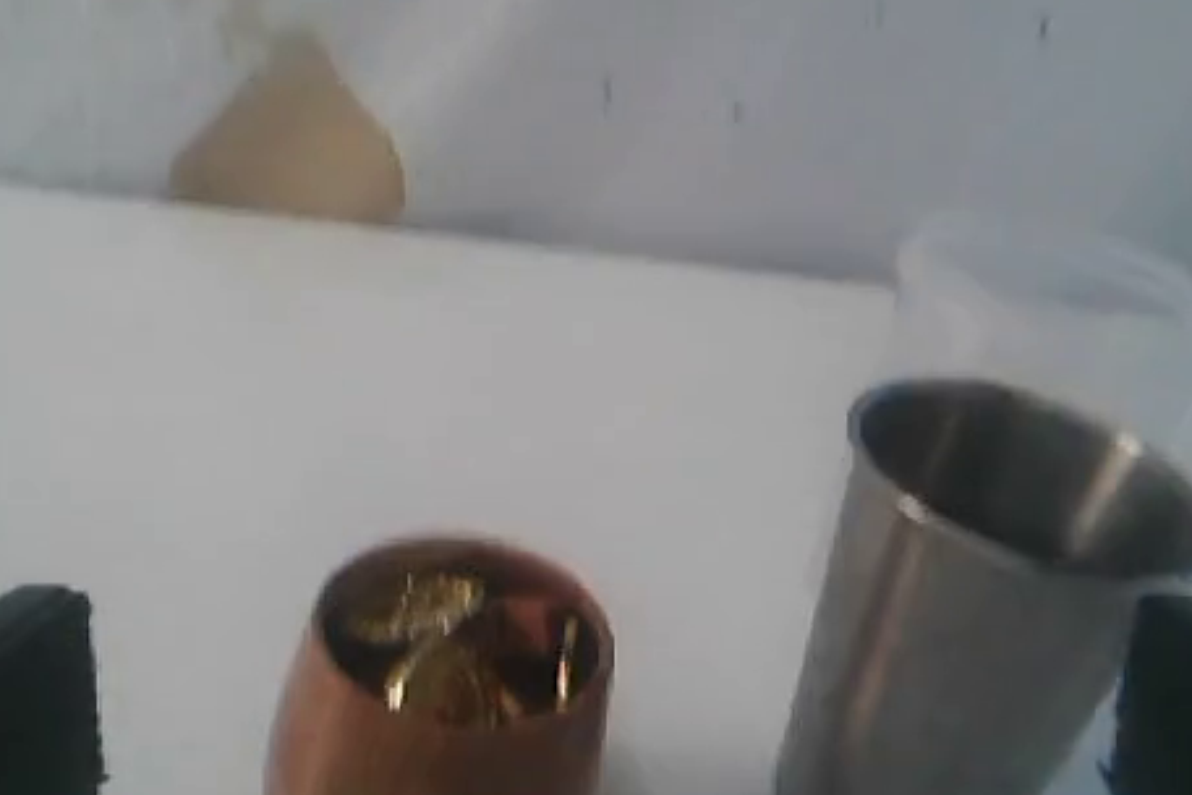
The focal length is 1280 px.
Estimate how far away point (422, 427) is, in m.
0.50
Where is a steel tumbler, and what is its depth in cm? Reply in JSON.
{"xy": [973, 639], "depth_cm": 28.1}
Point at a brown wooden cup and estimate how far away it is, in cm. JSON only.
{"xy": [440, 741], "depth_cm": 25.1}
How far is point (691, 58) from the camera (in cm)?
65.5
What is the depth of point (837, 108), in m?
0.68
